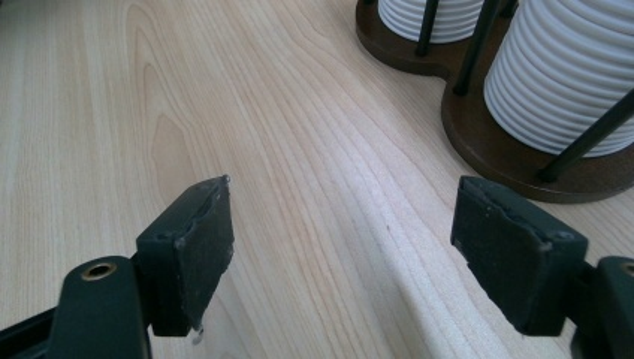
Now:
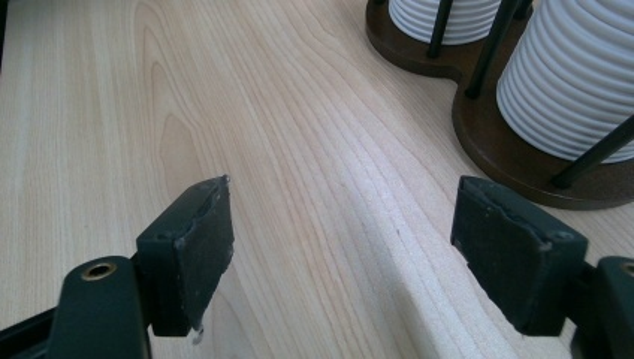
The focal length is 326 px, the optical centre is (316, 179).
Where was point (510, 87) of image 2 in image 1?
[497, 83]
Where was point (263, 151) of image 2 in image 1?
[255, 150]
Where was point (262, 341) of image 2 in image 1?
[254, 338]
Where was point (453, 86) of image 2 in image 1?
[442, 83]
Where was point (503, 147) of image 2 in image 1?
[490, 142]
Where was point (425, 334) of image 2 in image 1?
[415, 328]
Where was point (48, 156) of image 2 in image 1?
[40, 158]
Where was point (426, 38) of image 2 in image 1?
[415, 36]
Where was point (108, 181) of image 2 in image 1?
[100, 182]
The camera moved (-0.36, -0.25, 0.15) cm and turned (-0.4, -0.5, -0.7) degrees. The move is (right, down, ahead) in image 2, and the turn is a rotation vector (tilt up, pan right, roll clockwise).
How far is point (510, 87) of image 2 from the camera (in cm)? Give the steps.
Same point in image 1: (497, 83)
Lens distortion: small
With the camera's turn undone = (497, 83) rotated by (0.4, 0.5, 0.7) degrees = (502, 82)
Shift in x = 502 - 510 = -8 px, too small to triangulate
Depth ≈ 16.3 cm
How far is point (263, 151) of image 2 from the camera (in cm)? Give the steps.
Same point in image 1: (255, 150)
Lens distortion: small
With the camera's turn undone = (255, 150) rotated by (0.4, 0.5, 0.7) degrees = (258, 147)
Shift in x = 258 - 263 = -5 px, too small to triangulate
Depth ≈ 19.7 cm
